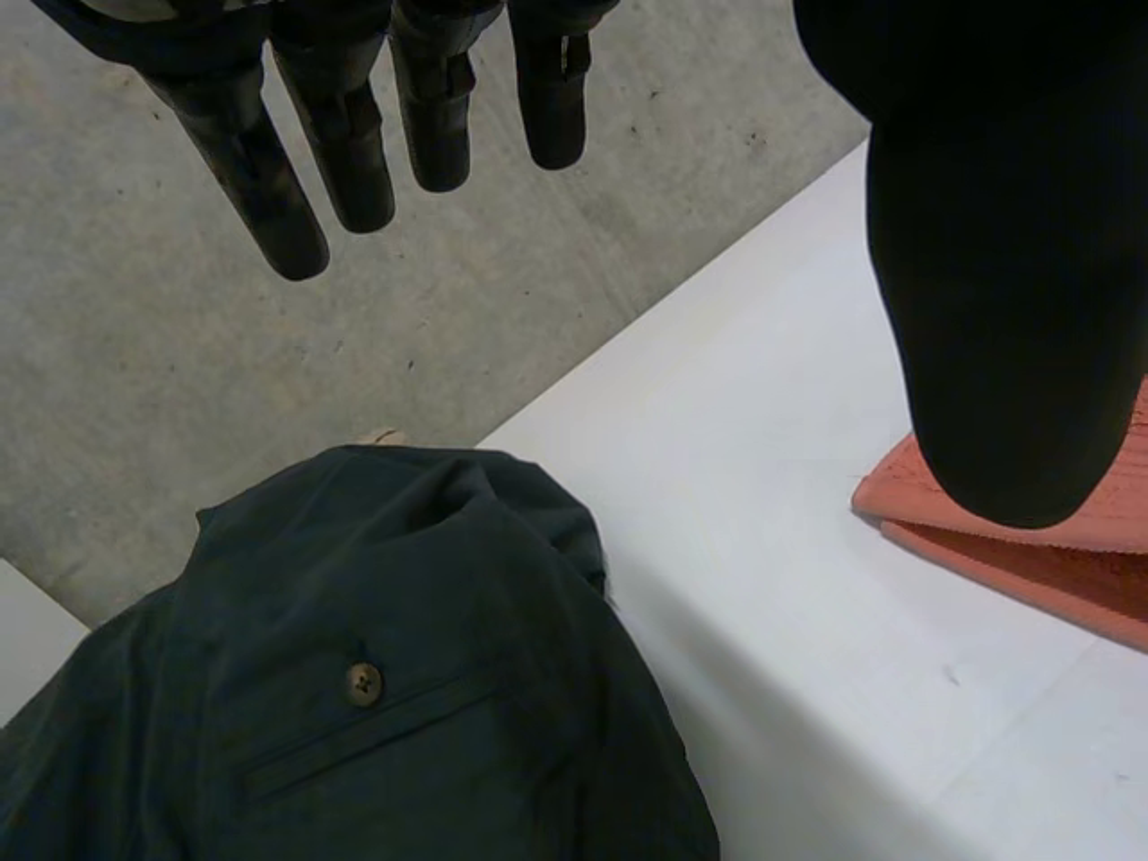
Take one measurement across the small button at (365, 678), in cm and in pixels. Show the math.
True span ≈ 1.6 cm
Edge pixels: (365, 662), (365, 707)
Span in pixels = 707 - 662 = 45 px
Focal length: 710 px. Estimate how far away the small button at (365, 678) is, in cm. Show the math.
Distance from the camera = focal length · true span / span in pixels = 710 · 1.6 / 45 = 25.2 cm
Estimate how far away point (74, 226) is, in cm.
54.5
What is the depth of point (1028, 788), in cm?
18.6
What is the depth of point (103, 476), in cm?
58.9
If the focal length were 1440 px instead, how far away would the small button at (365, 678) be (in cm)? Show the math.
Distance from the camera = focal length · true span / span in pixels = 1440 · 1.6 / 45 = 51.2 cm
